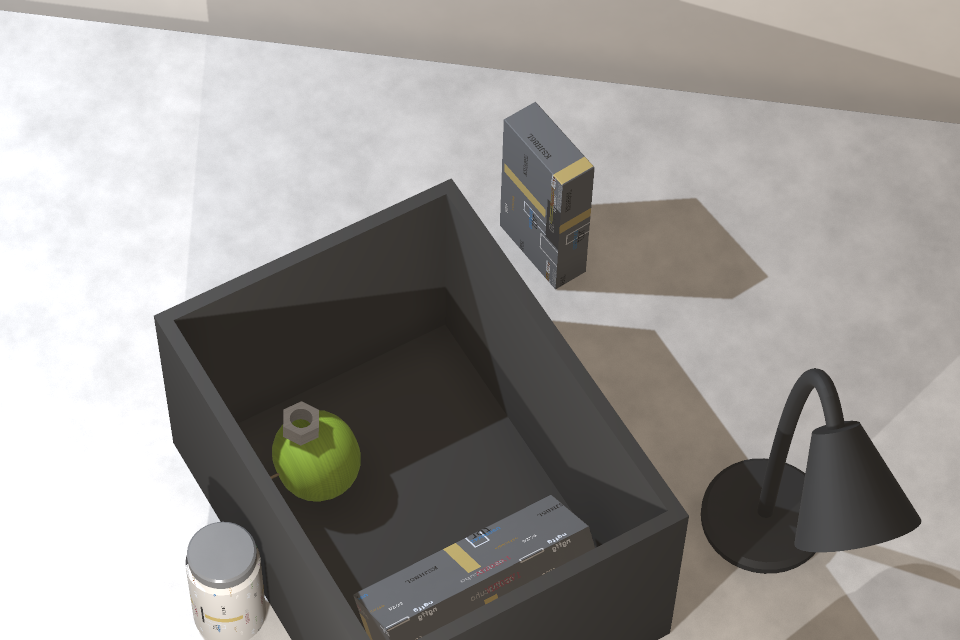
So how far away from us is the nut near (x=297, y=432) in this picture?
2.49m

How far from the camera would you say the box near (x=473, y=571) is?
2.43m

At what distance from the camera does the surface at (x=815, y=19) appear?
2.75m

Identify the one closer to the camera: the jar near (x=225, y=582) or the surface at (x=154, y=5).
the jar near (x=225, y=582)

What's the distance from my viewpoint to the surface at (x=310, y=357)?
2.59m

